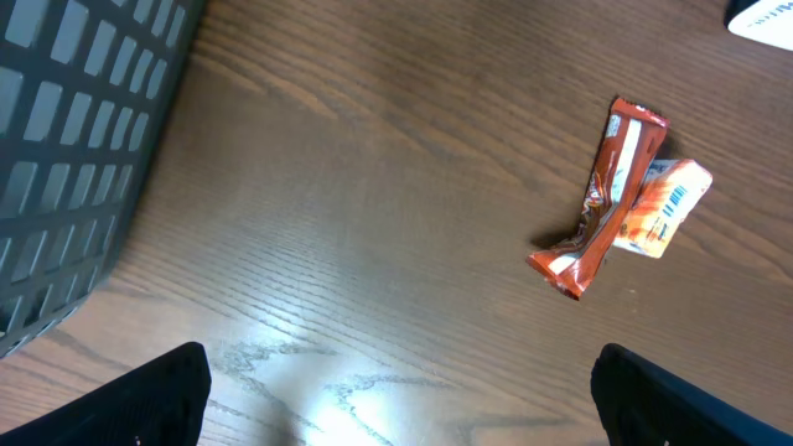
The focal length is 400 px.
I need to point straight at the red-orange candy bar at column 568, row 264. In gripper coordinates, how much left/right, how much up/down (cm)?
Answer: right 13.2 centimetres / down 9.3 centimetres
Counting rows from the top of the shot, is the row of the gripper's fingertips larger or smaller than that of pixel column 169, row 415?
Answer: smaller
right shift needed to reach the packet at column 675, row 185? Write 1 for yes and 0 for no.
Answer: 1
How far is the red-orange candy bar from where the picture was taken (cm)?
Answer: 31.2 centimetres
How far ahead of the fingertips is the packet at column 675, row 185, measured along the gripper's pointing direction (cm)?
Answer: 20.8 centimetres
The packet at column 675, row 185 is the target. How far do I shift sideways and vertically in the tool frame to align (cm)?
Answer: right 20.5 centimetres / down 3.2 centimetres
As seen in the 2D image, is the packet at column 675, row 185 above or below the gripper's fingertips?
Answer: above
